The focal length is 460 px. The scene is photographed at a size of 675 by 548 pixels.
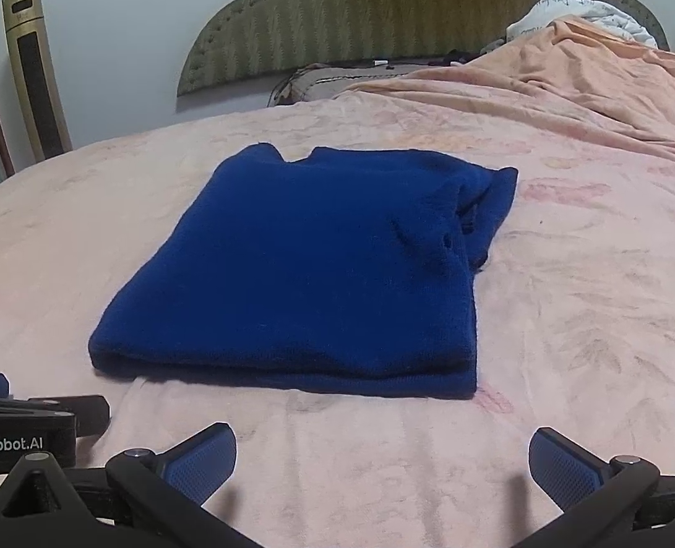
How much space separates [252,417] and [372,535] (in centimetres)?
7.7

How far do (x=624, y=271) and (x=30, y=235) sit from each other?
1.857ft

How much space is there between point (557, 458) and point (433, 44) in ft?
5.480

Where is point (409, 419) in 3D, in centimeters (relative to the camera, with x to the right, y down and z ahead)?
(2.8, 5.9, 17.8)

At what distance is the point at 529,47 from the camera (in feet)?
2.322

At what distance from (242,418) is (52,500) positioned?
0.417 ft

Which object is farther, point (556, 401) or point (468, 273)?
point (468, 273)

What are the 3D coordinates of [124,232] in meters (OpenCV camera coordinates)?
(-0.199, -0.041, 0.395)

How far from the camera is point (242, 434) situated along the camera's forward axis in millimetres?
184

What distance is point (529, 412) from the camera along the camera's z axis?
0.552 ft

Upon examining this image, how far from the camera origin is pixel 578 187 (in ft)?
1.104

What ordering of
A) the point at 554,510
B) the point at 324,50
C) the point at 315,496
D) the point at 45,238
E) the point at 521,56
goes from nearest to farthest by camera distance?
the point at 554,510, the point at 315,496, the point at 45,238, the point at 521,56, the point at 324,50

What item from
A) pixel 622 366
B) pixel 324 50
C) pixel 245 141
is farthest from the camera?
pixel 324 50

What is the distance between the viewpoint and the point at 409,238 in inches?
9.79

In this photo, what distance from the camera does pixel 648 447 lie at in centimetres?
14.0

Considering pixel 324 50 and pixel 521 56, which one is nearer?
pixel 521 56

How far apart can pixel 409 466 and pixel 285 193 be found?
0.209 metres

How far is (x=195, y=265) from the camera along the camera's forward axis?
26.0cm

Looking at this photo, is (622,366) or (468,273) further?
(468,273)

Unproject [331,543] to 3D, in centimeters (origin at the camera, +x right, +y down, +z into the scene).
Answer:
(-0.4, 9.1, 13.7)

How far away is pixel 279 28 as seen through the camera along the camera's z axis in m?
1.381

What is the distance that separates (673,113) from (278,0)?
1.275 meters

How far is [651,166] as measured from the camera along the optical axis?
35.7cm
